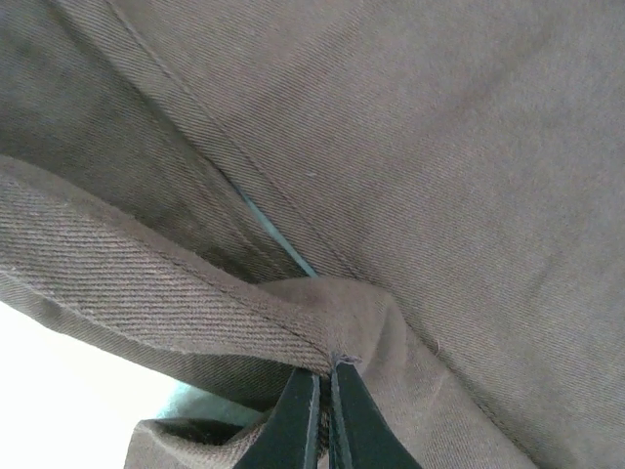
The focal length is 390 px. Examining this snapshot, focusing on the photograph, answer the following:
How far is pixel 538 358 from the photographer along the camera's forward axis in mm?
178

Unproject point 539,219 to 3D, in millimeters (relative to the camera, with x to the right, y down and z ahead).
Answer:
(98, -7, 168)

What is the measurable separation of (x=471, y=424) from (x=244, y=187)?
13.9 cm

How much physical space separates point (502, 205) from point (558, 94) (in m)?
0.050

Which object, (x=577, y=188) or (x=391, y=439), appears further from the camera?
(x=577, y=188)

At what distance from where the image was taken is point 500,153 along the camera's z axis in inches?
6.39

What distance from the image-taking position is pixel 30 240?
0.308ft

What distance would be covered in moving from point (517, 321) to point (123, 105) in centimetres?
19.6

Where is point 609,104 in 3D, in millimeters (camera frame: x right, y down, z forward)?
(122, -55, 158)

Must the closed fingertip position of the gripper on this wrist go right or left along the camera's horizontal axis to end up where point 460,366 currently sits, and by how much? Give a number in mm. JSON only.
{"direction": "right", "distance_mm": 64}

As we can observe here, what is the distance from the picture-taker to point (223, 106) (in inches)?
6.25

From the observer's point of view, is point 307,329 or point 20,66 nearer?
point 307,329

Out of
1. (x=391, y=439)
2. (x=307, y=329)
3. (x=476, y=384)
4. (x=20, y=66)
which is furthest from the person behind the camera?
(x=476, y=384)

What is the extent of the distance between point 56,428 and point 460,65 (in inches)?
9.84

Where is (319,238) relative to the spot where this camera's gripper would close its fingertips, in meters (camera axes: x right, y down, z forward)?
(0.000, -0.033, 0.072)

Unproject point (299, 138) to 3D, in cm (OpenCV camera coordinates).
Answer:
(-0.7, -4.1, 16.2)

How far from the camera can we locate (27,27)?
15.0cm

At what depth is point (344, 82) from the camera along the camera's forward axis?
0.158m

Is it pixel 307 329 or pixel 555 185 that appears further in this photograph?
pixel 555 185

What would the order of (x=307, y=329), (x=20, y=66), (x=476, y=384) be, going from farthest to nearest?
(x=476, y=384)
(x=20, y=66)
(x=307, y=329)

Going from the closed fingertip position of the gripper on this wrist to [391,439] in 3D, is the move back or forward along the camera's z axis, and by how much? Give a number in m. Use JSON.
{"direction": "back", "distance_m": 0.038}

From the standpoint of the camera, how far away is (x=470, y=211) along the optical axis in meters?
0.167

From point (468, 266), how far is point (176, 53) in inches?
6.05

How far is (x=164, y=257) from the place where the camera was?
96 millimetres

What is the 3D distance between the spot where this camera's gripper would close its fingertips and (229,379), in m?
0.051

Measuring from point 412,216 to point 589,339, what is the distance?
10.3 cm

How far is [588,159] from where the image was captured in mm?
163
